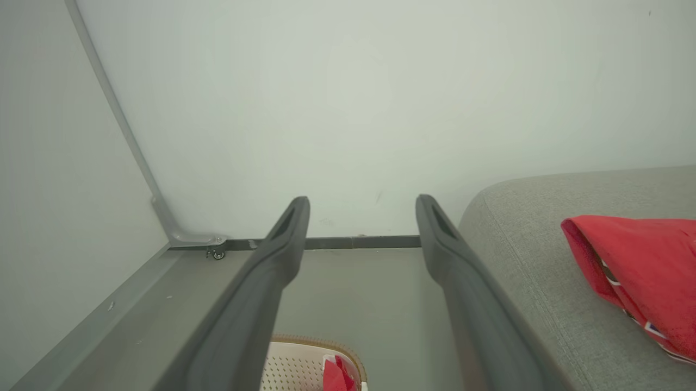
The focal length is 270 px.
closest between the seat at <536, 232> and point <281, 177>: seat at <536, 232>
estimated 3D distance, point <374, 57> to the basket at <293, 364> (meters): 0.695
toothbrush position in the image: No toothbrush in this image.
